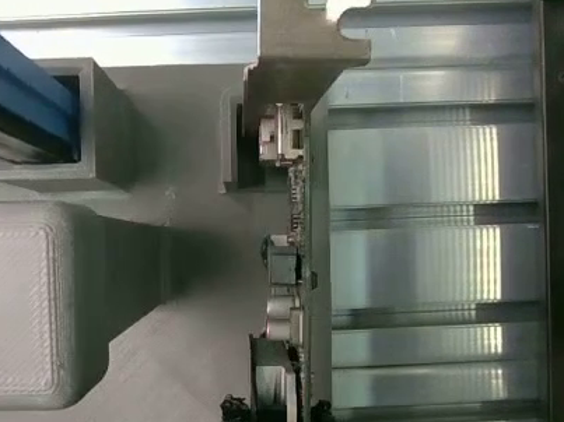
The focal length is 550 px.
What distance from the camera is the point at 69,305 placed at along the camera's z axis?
6.9 centimetres

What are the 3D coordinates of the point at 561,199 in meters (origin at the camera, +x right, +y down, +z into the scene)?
(0.102, -0.004, 0.207)

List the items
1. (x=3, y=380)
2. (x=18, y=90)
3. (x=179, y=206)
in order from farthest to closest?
(x=179, y=206)
(x=18, y=90)
(x=3, y=380)

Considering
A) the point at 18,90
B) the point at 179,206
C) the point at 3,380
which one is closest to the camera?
the point at 3,380

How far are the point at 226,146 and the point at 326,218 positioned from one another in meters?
0.059

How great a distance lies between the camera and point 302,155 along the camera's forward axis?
13.7cm

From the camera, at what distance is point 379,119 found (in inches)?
8.68

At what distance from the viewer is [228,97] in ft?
0.564

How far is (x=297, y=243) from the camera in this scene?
0.147 m

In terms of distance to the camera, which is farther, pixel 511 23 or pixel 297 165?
pixel 511 23

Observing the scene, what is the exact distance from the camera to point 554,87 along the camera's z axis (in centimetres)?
20.9

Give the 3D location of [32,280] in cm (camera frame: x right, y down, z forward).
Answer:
(-3.2, 0.9, 6.8)

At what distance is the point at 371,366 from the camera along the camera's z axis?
0.707 feet

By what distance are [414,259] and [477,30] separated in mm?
93

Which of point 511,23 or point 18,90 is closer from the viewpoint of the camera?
point 18,90

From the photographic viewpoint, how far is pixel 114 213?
20.7 centimetres

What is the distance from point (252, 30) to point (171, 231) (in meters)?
0.084

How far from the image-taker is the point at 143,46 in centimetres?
21.7

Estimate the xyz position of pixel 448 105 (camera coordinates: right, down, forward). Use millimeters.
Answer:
(65, -41, 222)

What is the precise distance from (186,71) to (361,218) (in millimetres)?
88

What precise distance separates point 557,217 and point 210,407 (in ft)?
0.483
